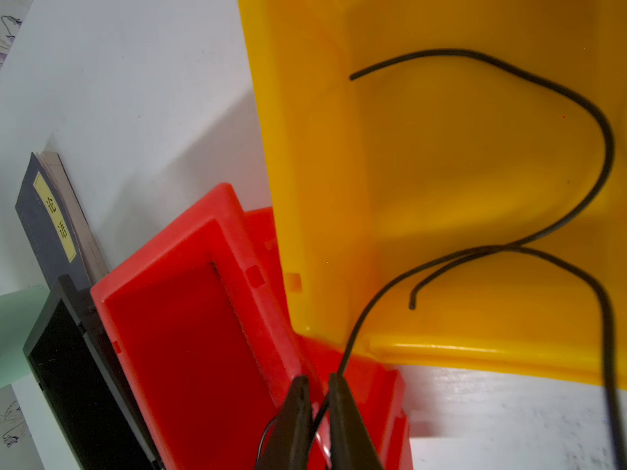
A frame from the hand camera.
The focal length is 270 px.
The dark blue book at (49,212) closer than 220 millimetres to the fingertips? Write 1 for yes and 0 for no. Answer: 0
sideways offset the yellow plastic bin at (430,158) vs gripper
(Unit: mm) Tell me briefly. Answer: 56 millimetres right to line up with the yellow plastic bin at (430,158).
What's the depth of the yellow plastic bin at (430,158) in this frame in mm? Tell me briefly. Answer: Close to 133 millimetres.
